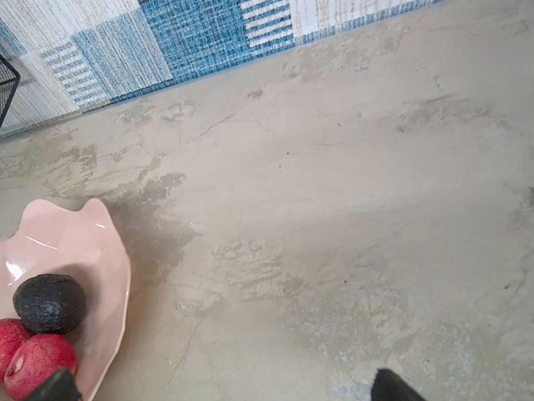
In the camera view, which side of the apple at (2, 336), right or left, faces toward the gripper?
right
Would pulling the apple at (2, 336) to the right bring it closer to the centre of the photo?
yes
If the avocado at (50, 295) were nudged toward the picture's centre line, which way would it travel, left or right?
right
